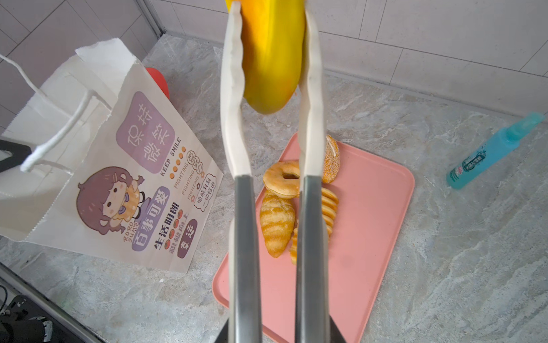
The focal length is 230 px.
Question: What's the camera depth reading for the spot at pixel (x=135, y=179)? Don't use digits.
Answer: Twenty-nine centimetres.

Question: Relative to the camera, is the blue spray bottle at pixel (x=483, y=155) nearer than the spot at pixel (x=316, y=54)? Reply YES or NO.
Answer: NO.

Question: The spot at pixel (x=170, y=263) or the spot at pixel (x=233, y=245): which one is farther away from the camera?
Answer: The spot at pixel (x=170, y=263).

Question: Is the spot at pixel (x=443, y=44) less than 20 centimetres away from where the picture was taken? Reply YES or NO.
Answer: NO.

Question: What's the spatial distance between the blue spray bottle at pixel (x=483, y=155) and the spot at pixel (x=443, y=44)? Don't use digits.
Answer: Twenty-four centimetres.

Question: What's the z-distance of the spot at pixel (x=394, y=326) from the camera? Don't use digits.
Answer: Thirty-four centimetres.

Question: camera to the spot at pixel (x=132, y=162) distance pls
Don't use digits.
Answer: Twenty-nine centimetres.

